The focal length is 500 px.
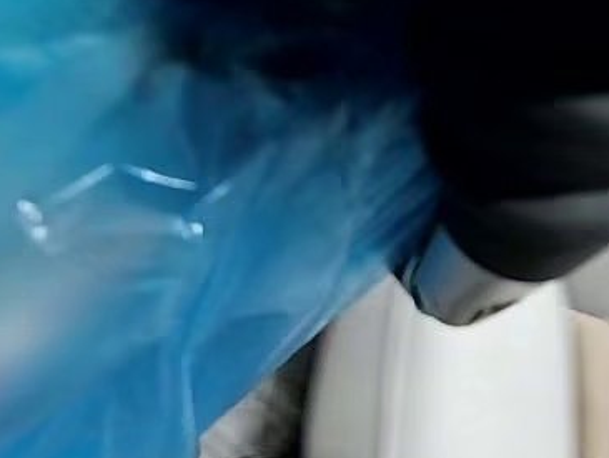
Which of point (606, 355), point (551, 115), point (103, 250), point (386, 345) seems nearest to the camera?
point (551, 115)

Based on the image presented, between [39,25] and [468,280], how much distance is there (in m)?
0.087

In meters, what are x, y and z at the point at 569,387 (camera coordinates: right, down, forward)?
(0.485, 0.287, 0.856)

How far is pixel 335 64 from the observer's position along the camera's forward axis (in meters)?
0.085

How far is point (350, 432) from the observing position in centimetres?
62.6

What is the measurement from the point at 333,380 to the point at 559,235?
66.8 cm

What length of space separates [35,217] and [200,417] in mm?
56

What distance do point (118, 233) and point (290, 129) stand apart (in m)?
0.039

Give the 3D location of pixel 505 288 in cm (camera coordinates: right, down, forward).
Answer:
(3.3, 1.0, 7.9)

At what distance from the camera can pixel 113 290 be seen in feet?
0.344

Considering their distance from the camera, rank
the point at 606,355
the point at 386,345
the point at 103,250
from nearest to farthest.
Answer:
1. the point at 103,250
2. the point at 386,345
3. the point at 606,355

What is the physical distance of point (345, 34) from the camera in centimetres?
8.1

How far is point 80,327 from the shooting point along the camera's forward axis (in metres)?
0.105

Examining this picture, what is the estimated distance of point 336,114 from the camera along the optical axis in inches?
3.50

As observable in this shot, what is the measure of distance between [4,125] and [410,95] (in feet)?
0.243

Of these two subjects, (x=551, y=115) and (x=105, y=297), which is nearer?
(x=551, y=115)

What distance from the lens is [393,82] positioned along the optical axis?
0.082 metres

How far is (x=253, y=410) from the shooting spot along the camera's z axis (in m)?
0.833

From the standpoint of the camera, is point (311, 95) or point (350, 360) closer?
point (311, 95)

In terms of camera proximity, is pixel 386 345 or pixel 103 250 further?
pixel 386 345

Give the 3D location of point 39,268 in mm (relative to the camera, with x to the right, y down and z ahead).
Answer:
(-50, 8, 103)

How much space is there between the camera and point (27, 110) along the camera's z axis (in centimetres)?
10.0
